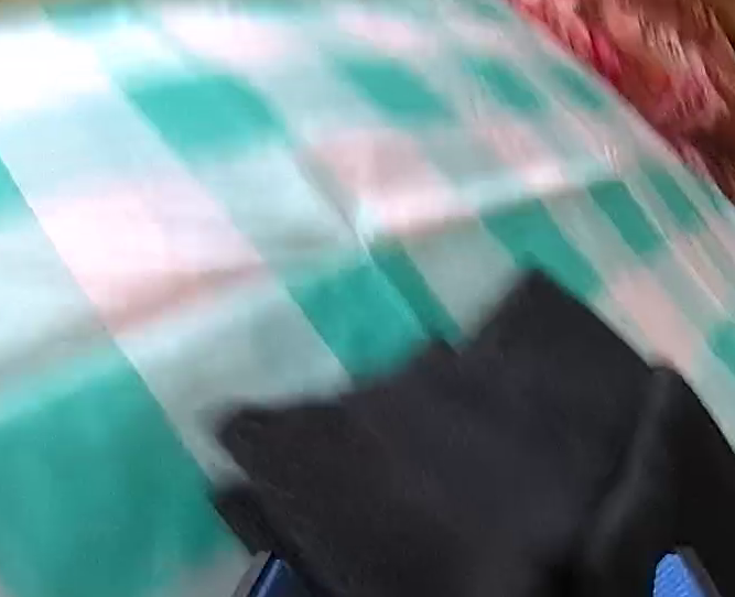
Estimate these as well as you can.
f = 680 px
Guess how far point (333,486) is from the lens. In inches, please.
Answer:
5.9 in.
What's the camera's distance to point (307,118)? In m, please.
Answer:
0.272 m.
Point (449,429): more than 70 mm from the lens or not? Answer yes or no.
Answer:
Yes.
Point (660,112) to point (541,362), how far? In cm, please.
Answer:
71.5 cm.
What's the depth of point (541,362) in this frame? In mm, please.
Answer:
196 mm.
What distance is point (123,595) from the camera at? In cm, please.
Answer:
12.7 cm.
